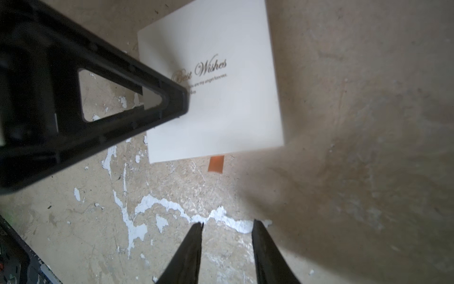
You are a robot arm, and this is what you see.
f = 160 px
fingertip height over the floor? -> 0.033 metres
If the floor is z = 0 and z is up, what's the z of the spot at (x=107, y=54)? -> 0.075 metres
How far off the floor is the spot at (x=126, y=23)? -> 0.000 metres
